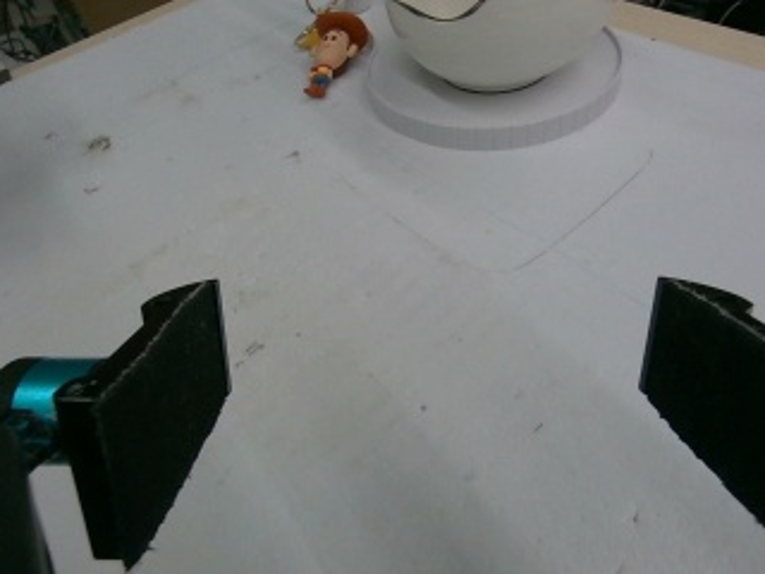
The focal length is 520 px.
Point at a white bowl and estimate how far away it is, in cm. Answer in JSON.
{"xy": [491, 44], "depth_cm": 27.1}
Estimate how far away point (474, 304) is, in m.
0.235
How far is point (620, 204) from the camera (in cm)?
26.4
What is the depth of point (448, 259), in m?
0.254
